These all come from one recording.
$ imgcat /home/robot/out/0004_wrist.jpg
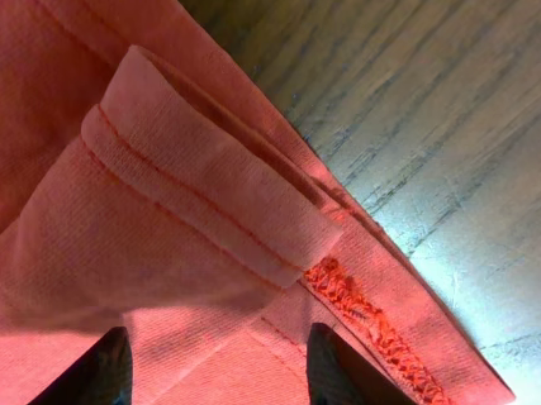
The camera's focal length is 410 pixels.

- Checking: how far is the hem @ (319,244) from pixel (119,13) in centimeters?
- 6.3cm
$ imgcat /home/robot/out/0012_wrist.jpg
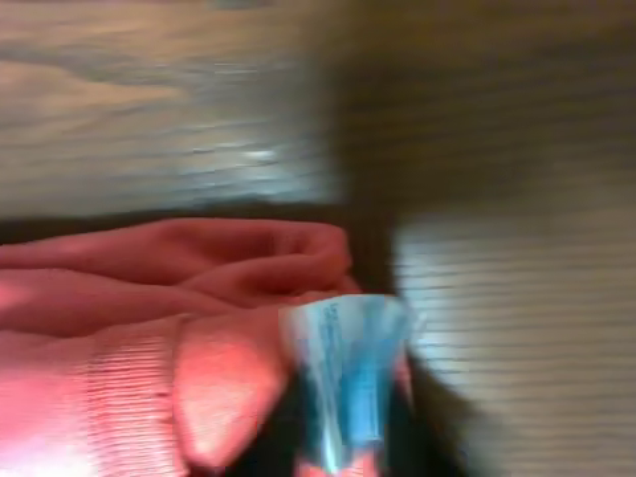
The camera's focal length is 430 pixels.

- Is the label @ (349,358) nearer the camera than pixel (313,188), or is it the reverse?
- The label @ (349,358)
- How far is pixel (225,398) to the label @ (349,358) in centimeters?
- 2.8cm
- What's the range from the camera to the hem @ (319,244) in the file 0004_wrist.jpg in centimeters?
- 9.1cm
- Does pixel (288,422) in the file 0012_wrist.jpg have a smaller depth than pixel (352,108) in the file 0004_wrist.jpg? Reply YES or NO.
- YES
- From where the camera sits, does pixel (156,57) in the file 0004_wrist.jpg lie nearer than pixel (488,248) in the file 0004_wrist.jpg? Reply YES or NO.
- YES
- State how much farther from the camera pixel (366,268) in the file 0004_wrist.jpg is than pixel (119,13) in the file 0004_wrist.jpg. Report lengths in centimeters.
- 2.6cm
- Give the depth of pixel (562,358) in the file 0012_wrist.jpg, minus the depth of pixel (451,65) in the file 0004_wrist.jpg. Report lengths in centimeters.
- 4.0cm
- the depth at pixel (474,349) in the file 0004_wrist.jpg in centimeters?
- 11.6cm
